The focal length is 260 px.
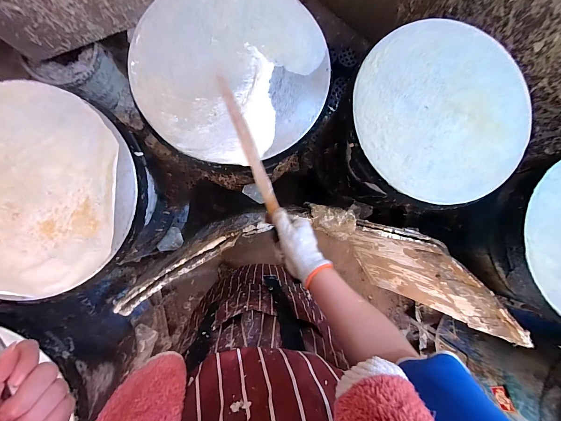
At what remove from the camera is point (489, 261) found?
25.93 inches

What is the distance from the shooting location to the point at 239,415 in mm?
227

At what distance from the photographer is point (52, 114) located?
477 mm

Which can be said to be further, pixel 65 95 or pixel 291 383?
pixel 65 95

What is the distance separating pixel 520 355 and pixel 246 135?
0.959 meters

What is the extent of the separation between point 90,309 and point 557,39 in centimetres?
153.7

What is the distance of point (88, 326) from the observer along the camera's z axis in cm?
61.6

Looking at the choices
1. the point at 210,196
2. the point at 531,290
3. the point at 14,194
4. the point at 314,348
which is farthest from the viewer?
the point at 210,196

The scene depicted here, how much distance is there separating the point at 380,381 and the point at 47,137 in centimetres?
62.3

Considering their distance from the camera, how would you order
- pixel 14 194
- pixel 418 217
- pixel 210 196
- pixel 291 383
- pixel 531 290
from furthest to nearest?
pixel 210 196
pixel 418 217
pixel 531 290
pixel 14 194
pixel 291 383

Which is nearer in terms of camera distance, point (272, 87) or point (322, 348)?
point (322, 348)

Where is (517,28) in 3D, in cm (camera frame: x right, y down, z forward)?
(79.9, -61.5, 89.3)

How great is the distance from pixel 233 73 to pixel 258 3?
0.160 metres

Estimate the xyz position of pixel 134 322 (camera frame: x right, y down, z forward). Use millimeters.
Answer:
(-425, 325, 765)

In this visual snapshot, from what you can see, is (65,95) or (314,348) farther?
(65,95)

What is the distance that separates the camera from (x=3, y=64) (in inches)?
51.99

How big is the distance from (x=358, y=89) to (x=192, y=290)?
1.198m

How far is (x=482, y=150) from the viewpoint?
55.5 centimetres

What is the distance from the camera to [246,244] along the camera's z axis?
53.67 inches

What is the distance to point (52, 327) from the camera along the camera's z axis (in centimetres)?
51.7

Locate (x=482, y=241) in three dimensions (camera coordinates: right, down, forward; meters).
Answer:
(0.511, 0.079, 0.673)

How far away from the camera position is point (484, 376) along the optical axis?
0.820m

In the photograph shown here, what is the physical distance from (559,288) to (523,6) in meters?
0.901
